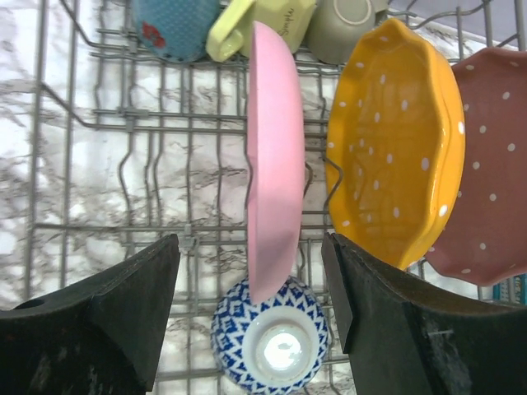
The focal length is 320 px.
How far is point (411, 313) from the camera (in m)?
0.066
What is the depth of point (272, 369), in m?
0.267
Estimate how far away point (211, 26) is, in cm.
29.6
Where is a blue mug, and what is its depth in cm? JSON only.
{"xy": [173, 28], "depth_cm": 28.2}
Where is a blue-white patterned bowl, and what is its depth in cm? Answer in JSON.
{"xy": [269, 345], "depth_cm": 26.8}
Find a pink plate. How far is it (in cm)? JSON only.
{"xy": [275, 117], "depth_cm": 15.8}
